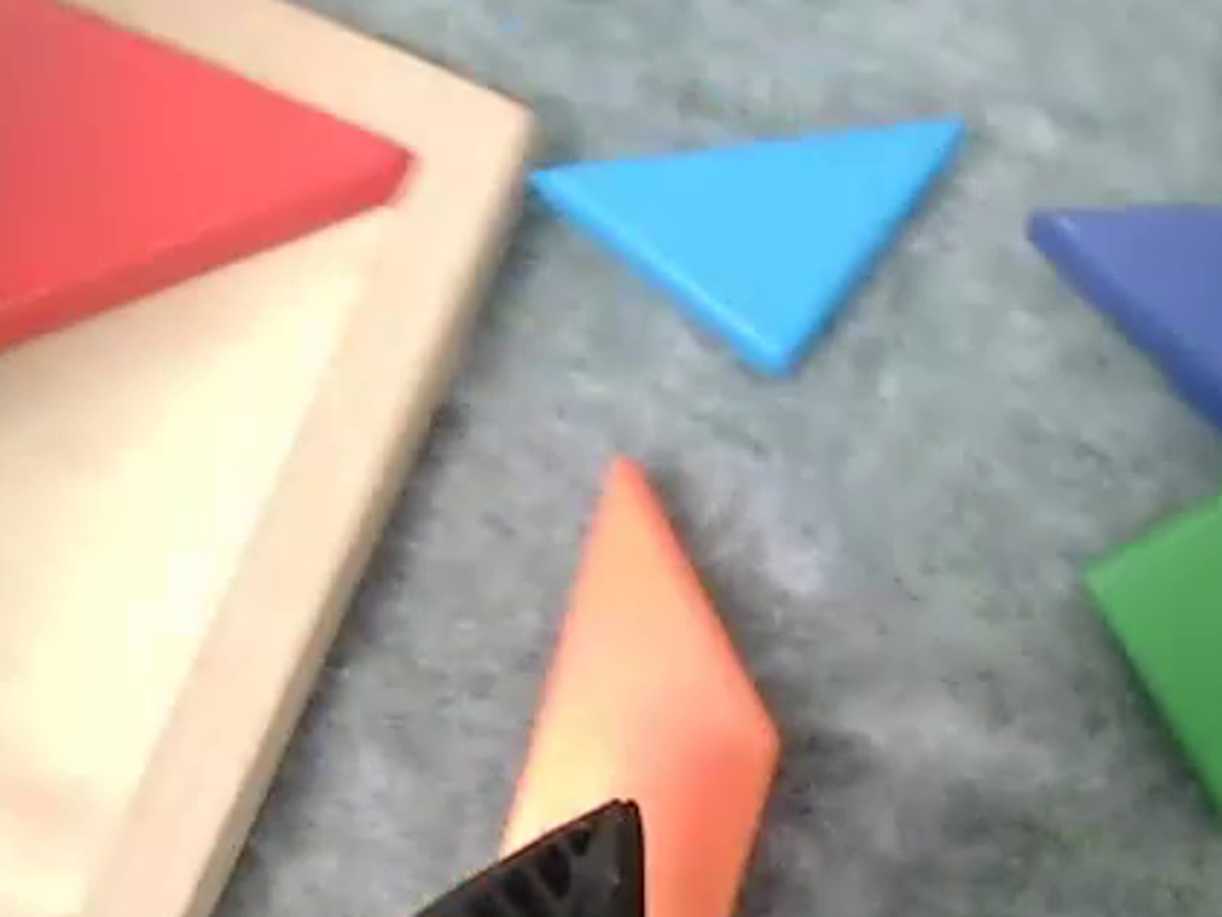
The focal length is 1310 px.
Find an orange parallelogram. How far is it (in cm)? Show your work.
Position in the image: (654, 721)
Opposite edges: (521, 783), (751, 847)
Span in pixels = sqrt((751 - 521)^2 + (847 - 783)^2) = 239 px
Actual span ≈ 2.5 cm
Distance from the camera = focal length * actual span / span in pixels = 1310 * 2.5 / 239 = 13.7 cm
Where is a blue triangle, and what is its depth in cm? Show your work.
Position in the image: (761, 230)
Opposite edges: (747, 145), (775, 373)
Span in pixels = sqrt((775 - 747)^2 + (373 - 145)^2) = 230 px
Actual span ≈ 2.5 cm
Distance from the camera = focal length * actual span / span in pixels = 1310 * 2.5 / 230 = 14.2 cm
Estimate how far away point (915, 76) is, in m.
0.153
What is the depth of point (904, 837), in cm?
14.9
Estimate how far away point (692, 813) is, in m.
0.139
